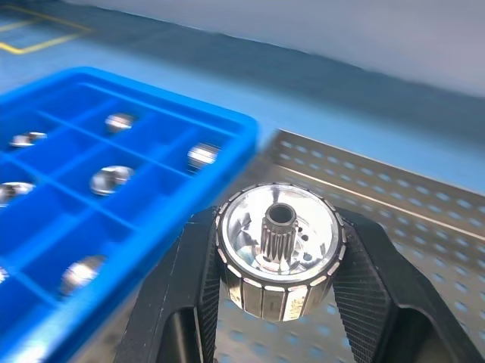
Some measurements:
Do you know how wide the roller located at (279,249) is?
0.033 meters

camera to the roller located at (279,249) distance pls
0.077 meters

